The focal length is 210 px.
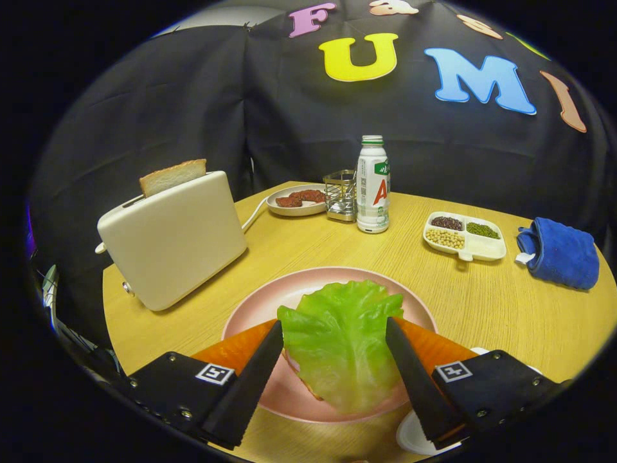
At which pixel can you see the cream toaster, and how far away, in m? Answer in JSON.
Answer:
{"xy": [177, 241], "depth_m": 0.238}

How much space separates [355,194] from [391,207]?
13.4 cm

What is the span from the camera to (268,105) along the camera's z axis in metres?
0.706

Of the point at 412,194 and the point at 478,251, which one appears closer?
the point at 478,251

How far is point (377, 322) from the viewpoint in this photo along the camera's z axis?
144 millimetres

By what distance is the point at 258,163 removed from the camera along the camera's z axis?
89.1 centimetres

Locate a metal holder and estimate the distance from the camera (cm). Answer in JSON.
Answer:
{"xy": [340, 195], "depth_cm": 41.8}

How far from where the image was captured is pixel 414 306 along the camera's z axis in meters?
0.175

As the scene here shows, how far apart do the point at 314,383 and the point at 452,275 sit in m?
0.240

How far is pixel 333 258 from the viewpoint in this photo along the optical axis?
321 millimetres

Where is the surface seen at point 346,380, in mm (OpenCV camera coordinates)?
(20, 114, 101)

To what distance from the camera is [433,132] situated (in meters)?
0.458

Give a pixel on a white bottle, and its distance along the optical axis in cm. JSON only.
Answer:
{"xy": [373, 186], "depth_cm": 33.0}

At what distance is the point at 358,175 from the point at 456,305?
28.0 cm

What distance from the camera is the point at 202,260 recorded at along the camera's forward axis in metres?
0.277

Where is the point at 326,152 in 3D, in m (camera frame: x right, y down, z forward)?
(0.056, -0.325, 0.694)

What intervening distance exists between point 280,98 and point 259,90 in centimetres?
13.8

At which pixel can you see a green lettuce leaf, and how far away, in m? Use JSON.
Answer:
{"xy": [340, 337], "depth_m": 0.135}

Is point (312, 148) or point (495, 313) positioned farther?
point (312, 148)

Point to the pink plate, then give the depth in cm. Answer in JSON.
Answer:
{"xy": [254, 308], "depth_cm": 21.7}

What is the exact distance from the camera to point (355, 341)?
13.0cm

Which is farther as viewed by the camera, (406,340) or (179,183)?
(179,183)

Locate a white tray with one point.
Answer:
(412,438)
